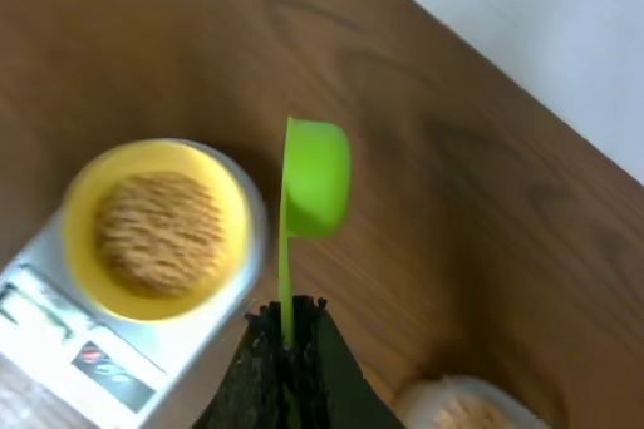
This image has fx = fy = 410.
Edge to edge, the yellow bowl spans 12.2 cm.
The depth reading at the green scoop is 12.9 cm.
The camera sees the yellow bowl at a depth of 27.5 cm.
